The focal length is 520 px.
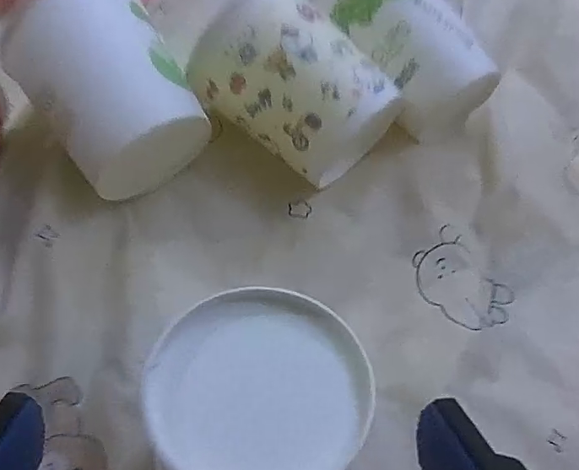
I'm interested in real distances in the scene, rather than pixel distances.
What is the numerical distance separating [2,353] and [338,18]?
19.9cm

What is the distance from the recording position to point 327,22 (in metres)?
0.199

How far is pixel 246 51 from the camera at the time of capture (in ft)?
0.623

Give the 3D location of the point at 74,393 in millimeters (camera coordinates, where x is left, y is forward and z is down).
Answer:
(77, 170, 57)

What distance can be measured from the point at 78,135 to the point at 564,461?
8.90 inches

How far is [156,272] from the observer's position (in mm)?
198

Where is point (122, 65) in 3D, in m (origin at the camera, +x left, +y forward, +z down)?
(0.060, 0.177, -0.063)

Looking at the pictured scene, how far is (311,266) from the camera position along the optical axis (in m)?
0.206

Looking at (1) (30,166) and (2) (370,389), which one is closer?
(2) (370,389)

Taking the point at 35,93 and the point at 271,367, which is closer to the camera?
the point at 271,367

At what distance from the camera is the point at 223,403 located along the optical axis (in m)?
0.111

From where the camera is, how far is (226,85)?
19.9 cm

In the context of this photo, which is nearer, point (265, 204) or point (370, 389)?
point (370, 389)

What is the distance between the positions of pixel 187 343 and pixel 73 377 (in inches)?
3.18

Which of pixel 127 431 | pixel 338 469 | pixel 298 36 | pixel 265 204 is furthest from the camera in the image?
pixel 265 204

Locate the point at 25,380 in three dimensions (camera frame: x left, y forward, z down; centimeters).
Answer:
(9.7, 16.9, 5.4)

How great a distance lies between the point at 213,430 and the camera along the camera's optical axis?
107 mm

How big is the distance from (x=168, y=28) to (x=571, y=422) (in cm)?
28.0

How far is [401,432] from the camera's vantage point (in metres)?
0.175

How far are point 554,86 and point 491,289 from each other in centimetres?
15.5

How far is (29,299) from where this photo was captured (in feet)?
0.597

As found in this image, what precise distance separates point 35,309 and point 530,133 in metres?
0.255

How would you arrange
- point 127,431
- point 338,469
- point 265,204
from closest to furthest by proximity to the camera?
point 338,469 → point 127,431 → point 265,204
